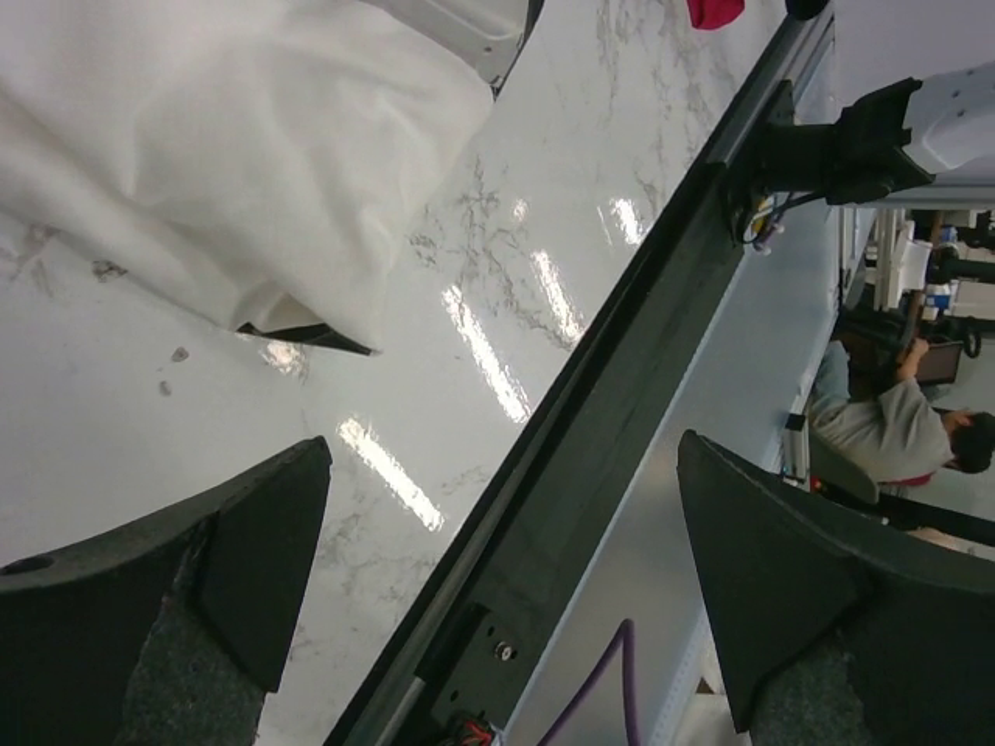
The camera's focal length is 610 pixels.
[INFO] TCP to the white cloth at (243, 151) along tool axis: 9 centimetres
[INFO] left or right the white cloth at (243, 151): Left
